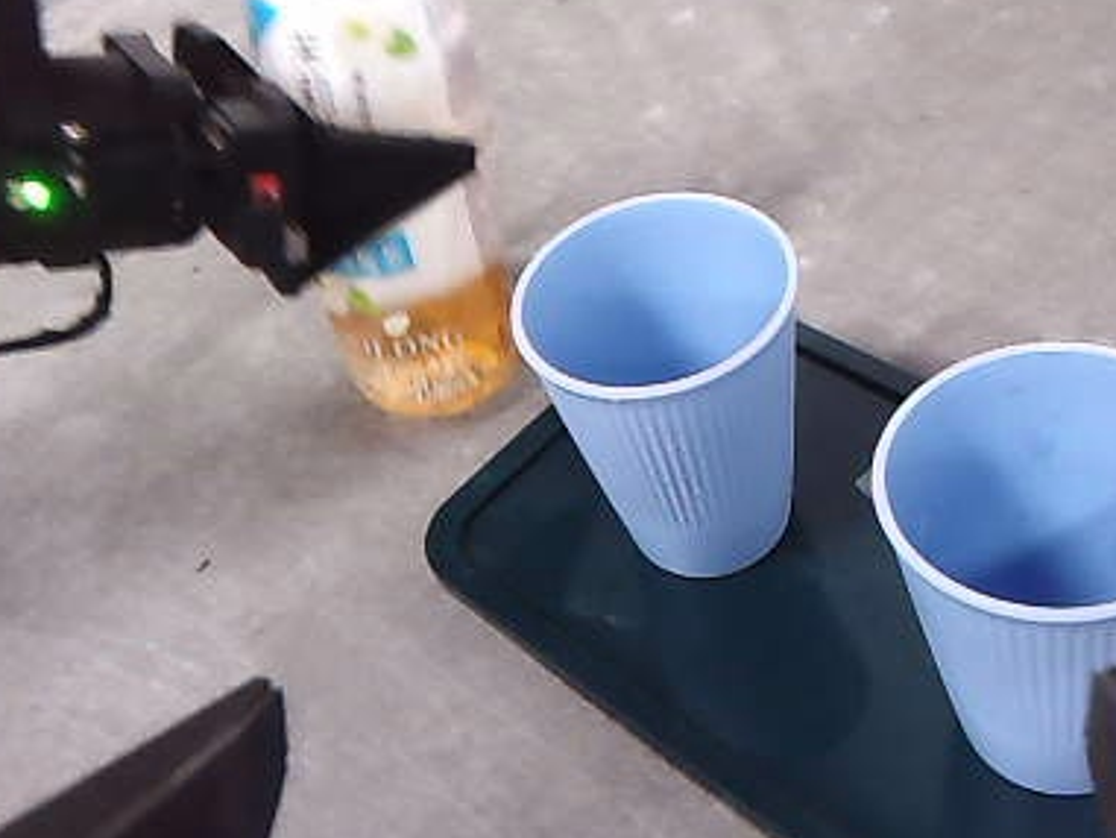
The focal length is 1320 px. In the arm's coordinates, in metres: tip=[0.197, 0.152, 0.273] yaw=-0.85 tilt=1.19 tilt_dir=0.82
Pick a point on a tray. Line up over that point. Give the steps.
Tray: at (607, 613)
Spot straight below the gripper: below the picture
Offset right in the picture ~ -0.082 m
Offset up in the picture ~ 0.199 m
Picture right, in the arm's axes = (cos(yaw), sin(yaw)) = (cos(-0.85), sin(-0.85)) = (0.660, -0.751)
Picture up, in the arm's axes = (-sin(yaw), cos(yaw)) = (0.751, 0.660)
Move = offset right * picture right + offset up * picture up = -0.082 * (0.660, -0.751) + 0.199 * (0.751, 0.660) = (0.095, 0.193) m
Goal = tip + move = (0.197, 0.152) + (0.095, 0.193) = (0.292, 0.345) m
Distance to move = sqrt(0.095**2 + 0.193**2) = 0.215 m
Lined up before the move (within 0.02 m)? 0.215 >= 0.02, so no
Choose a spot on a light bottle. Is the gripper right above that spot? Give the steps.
Light bottle: at (376, 86)
Spot straight below the gripper: below the picture
Offset right in the picture ~ -0.120 m
Offset up in the picture ~ 0.296 m
Picture right, in the arm's axes = (cos(yaw), sin(yaw)) = (cos(-0.85), sin(-0.85)) = (0.660, -0.751)
Picture up, in the arm's axes = (-sin(yaw), cos(yaw)) = (0.751, 0.660)
Move = offset right * picture right + offset up * picture up = -0.120 * (0.660, -0.751) + 0.296 * (0.751, 0.660) = (0.143, 0.285) m
Goal = tip + move = (0.197, 0.152) + (0.143, 0.285) = (0.340, 0.437) m
Distance to move = sqrt(0.143**2 + 0.285**2) = 0.319 m
Lined up (within 0.02 m)? 0.319 >= 0.02, so no
